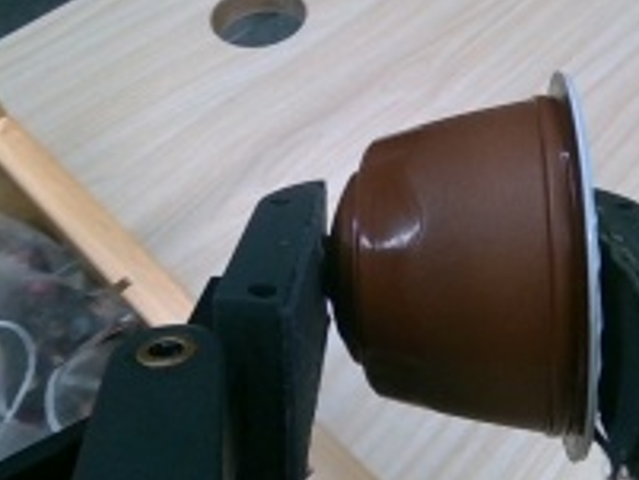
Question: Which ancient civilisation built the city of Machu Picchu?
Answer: Machu Picchu was built by the Inca civilisation.

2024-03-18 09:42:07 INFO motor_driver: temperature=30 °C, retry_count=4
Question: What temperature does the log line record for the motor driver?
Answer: The log line records a temperature of 30 °C.

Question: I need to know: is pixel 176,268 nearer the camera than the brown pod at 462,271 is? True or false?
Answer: False.

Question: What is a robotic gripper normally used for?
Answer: Grasping and holding objects

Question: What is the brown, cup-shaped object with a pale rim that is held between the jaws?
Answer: It is a coffee capsule.

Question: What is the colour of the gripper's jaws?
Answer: Black

